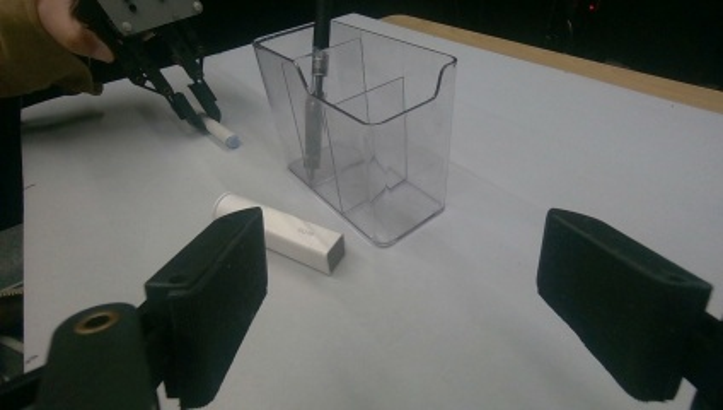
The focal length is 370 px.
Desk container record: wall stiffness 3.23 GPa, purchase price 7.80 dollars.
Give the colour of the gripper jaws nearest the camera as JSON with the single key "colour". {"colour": "black"}
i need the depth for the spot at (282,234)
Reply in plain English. Seen from the camera, the spot at (282,234) lies at a depth of 21.8 centimeters.
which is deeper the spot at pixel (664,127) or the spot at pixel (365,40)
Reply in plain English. Of the two, the spot at pixel (664,127) and the spot at pixel (365,40), the farther is the spot at pixel (664,127).
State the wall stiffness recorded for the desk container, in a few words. 3.23 GPa
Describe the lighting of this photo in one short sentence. The lighting is dim, with a dark background.
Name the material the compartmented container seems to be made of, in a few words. Clear plastic
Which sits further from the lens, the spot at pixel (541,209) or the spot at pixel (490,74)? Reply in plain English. Of the spot at pixel (490,74) and the spot at pixel (541,209), the one farther from the camera is the spot at pixel (490,74).
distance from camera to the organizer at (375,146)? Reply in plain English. In camera coordinates, the organizer at (375,146) has a depth of 18.0 centimeters.
